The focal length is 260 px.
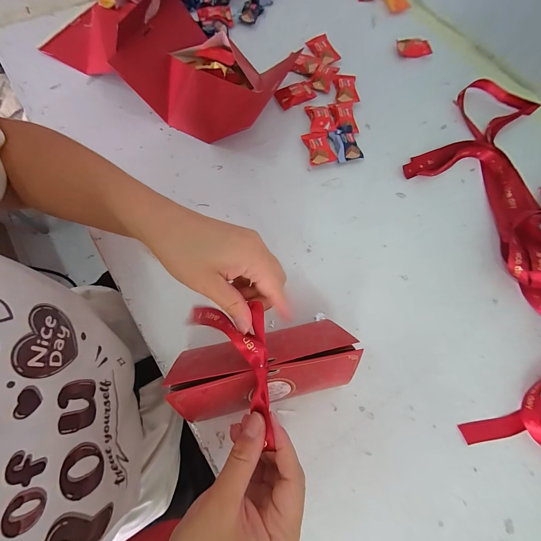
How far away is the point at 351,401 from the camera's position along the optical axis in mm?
276

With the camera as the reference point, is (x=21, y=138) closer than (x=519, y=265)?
Yes

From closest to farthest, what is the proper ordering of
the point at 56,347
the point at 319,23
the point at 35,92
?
the point at 56,347 < the point at 35,92 < the point at 319,23

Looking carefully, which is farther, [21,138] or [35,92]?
[35,92]

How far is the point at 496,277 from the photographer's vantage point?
0.328 meters

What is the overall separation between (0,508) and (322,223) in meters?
0.351

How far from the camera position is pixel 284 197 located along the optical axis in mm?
346

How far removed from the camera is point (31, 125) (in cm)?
22.8

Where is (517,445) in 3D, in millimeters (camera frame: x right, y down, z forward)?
(259, 184, 271)

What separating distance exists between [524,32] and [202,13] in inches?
22.13

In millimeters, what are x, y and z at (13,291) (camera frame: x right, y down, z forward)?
(-190, 15, 191)

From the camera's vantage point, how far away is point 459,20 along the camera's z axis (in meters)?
0.471

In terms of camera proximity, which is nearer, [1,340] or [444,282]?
[1,340]

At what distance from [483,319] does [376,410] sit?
0.571 feet

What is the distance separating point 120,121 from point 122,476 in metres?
0.435

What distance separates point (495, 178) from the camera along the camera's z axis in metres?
0.365

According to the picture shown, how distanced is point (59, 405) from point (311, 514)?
0.238 m

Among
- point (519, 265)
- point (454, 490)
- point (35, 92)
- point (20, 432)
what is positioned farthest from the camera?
point (35, 92)

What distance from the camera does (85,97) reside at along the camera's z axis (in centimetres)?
38.4

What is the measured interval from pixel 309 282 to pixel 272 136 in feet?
0.728

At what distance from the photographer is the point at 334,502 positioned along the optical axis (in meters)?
0.247

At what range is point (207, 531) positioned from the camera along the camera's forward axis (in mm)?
149

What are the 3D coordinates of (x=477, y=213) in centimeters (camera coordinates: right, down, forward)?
(28.7, -8.0, 35.8)
